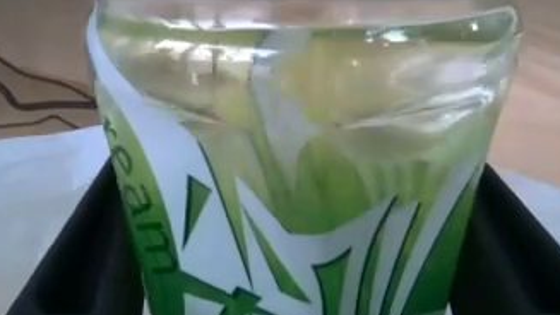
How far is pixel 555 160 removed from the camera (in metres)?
0.298

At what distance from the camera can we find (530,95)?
11.63 inches

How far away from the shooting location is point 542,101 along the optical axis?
29.2cm

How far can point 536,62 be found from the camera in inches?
11.34
